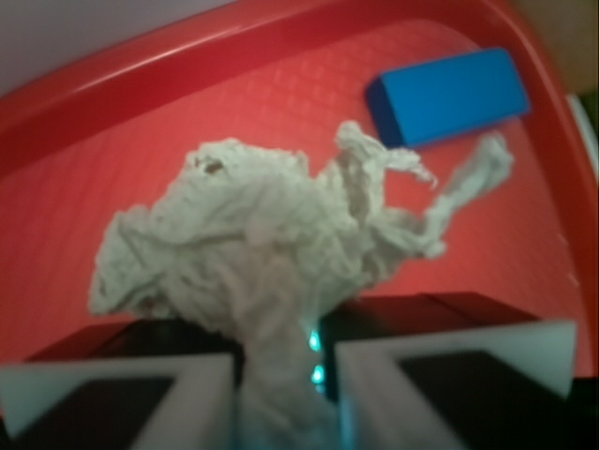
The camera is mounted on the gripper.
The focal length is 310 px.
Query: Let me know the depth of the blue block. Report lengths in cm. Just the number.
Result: 11.3
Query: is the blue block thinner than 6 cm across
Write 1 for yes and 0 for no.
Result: 1
